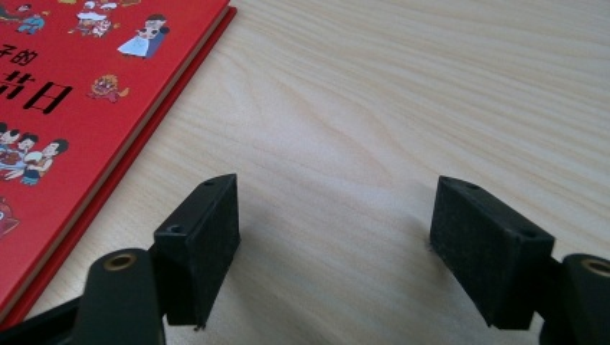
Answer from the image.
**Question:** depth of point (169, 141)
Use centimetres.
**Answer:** 12.5 cm

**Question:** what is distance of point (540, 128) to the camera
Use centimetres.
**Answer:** 12.9 cm

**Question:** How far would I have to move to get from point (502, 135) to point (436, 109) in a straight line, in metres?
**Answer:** 0.028 m

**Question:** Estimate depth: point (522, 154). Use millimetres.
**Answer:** 122 mm

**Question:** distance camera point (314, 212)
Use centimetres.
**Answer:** 11.0 cm

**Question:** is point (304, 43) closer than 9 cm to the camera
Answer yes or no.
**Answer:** No

